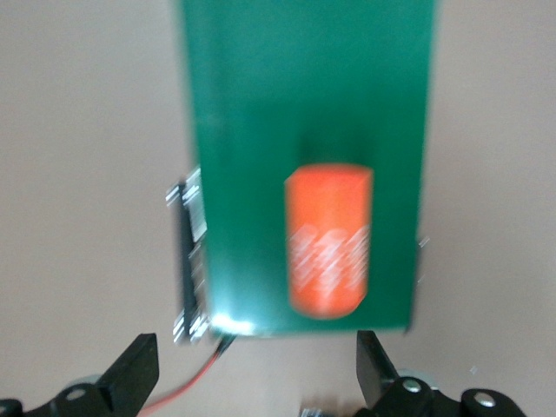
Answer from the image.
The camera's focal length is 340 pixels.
Question: Camera-to-point at column 453, row 41 range, in centimeters? Roughly is fine. Reply in plain English.
Answer: Around 26cm.

Question: Under 10cm from the camera, the point at column 352, row 178?
Answer: no

Question: Guess how far the point at column 177, row 88 is from the lens. In centimeters, please. Roughly is fine. Reply in plain English.
Answer: 27cm, roughly.

Question: does the point at column 298, row 338 exceed 10cm in distance from the camera
Answer: yes

